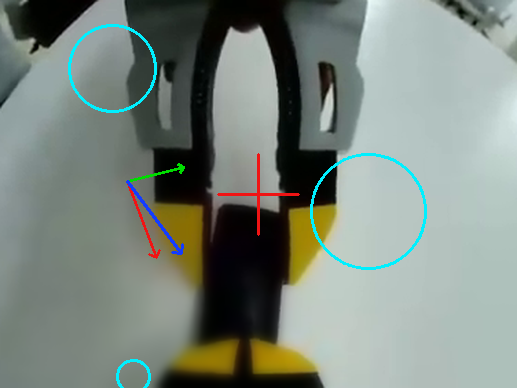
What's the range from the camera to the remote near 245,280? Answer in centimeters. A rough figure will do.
13 centimetres.
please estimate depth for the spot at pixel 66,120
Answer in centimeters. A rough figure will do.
17 centimetres.
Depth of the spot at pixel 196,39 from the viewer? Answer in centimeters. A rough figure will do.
9 centimetres.
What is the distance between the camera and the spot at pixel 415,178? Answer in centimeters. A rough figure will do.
21 centimetres.
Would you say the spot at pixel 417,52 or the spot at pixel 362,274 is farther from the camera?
The spot at pixel 417,52.
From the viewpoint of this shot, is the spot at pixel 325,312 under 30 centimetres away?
Yep.
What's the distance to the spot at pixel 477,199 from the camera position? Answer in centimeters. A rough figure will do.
21 centimetres.
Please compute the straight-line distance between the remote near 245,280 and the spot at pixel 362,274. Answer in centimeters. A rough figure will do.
8 centimetres.
